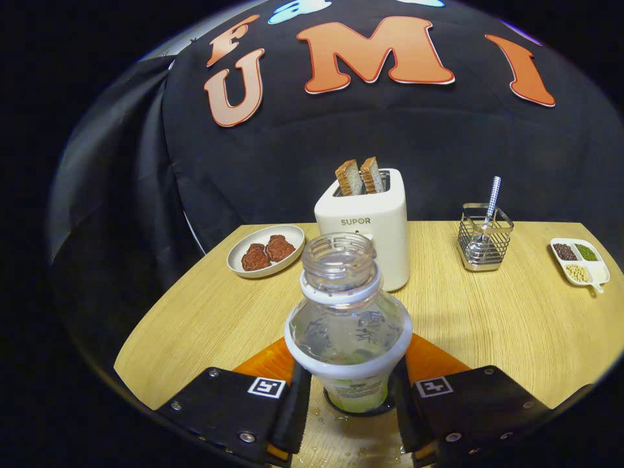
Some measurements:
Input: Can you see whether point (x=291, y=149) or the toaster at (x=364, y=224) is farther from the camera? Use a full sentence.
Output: Of point (x=291, y=149) and the toaster at (x=364, y=224), the more distant from the viewpoint is point (x=291, y=149).
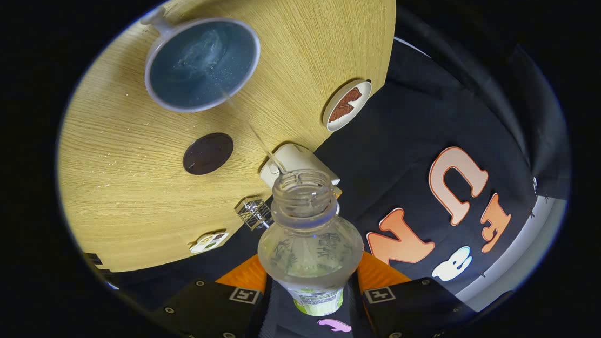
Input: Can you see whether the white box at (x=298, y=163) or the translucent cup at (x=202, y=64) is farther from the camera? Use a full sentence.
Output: Of the white box at (x=298, y=163) and the translucent cup at (x=202, y=64), the more distant from the viewpoint is the white box.
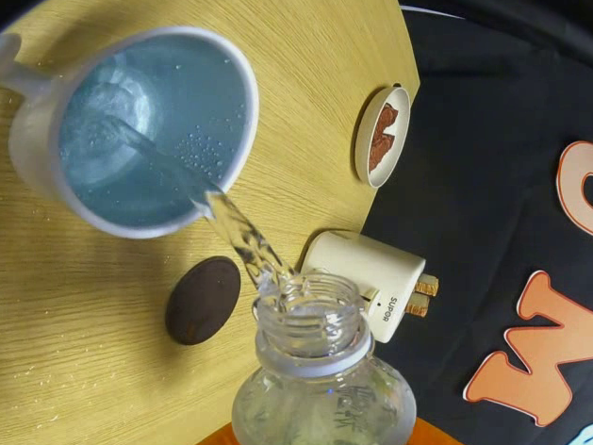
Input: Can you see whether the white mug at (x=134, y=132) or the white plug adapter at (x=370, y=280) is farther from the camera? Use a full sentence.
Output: Of the white mug at (x=134, y=132) and the white plug adapter at (x=370, y=280), the more distant from the viewpoint is the white plug adapter.
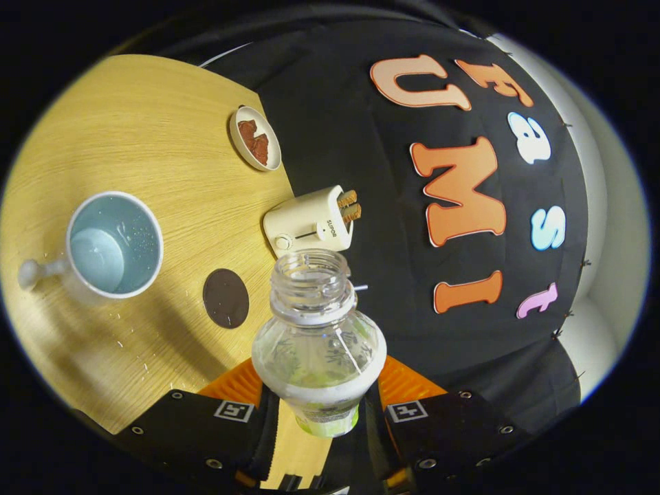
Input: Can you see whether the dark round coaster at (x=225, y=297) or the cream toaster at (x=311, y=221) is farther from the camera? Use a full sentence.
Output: Of the dark round coaster at (x=225, y=297) and the cream toaster at (x=311, y=221), the more distant from the viewpoint is the cream toaster.
